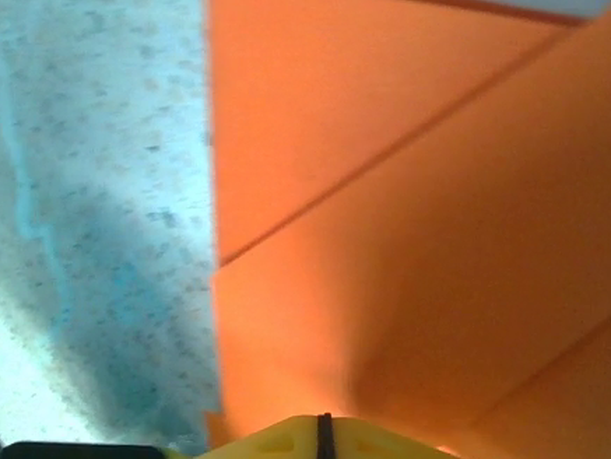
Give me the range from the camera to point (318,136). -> Approximately 8.4 centimeters.
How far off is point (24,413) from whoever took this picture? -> Its depth is about 26.0 centimeters.
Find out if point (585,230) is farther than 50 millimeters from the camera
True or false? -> true
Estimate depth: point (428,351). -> Maybe 8.3 centimeters.
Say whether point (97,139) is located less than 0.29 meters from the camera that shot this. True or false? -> true
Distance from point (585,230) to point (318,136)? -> Just about 4.0 centimeters.
